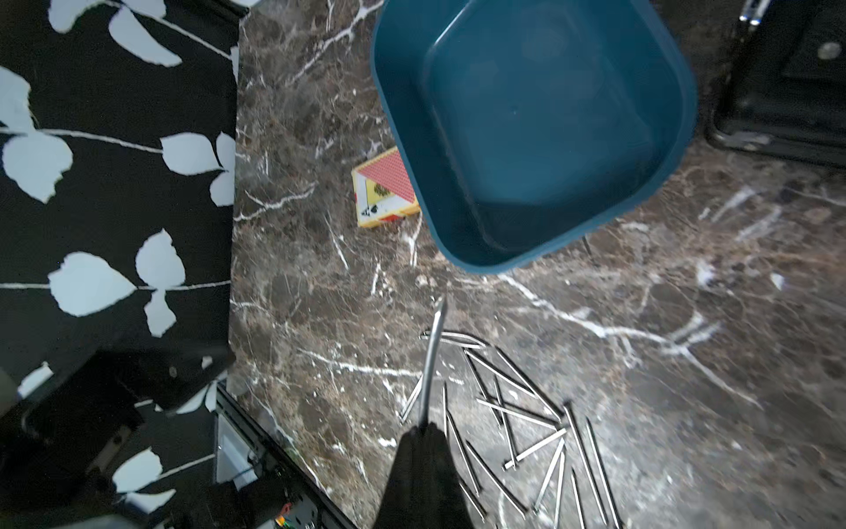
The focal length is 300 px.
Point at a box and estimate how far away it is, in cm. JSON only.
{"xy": [386, 189], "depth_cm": 32.4}
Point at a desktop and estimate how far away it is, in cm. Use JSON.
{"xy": [319, 298], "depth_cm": 43.6}
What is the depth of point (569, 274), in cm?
23.5
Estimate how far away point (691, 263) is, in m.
0.192
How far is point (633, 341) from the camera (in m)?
0.211
